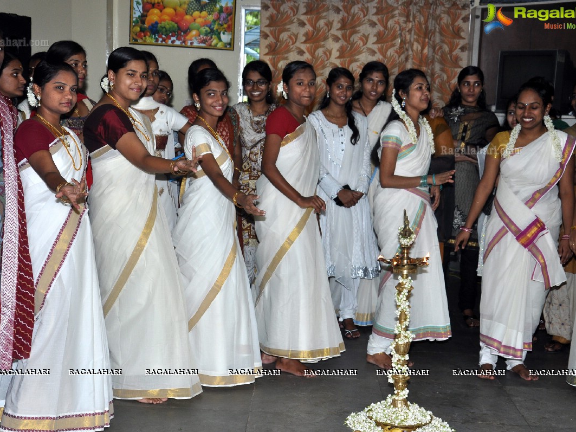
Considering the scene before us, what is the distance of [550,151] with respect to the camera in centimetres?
378

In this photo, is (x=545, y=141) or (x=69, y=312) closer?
(x=69, y=312)

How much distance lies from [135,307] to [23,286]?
0.63 meters

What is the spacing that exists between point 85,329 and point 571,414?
2.41 meters

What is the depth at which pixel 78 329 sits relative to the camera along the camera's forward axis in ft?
9.48

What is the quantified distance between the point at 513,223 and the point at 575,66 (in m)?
3.43

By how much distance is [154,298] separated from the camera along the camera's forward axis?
328 cm

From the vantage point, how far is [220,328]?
3.50 m

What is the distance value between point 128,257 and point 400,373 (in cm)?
146

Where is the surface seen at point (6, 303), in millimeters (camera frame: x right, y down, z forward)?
(-1179, 368, 2762)

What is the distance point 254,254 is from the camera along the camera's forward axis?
508cm

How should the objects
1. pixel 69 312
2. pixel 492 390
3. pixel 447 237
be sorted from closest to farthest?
pixel 69 312, pixel 492 390, pixel 447 237

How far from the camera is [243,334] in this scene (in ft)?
11.7

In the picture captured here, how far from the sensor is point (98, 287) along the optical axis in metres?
2.95

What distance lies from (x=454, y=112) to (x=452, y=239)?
3.22ft

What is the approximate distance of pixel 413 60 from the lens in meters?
6.52

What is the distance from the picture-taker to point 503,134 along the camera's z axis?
3.96 m

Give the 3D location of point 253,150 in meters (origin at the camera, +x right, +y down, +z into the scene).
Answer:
(-0.25, -0.48, 4.87)

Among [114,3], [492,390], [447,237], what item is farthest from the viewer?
[114,3]

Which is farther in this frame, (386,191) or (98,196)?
(386,191)

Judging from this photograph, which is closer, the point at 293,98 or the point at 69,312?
the point at 69,312

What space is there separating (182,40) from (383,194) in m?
3.40

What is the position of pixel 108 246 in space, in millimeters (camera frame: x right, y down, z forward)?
(-895, 151, 3275)
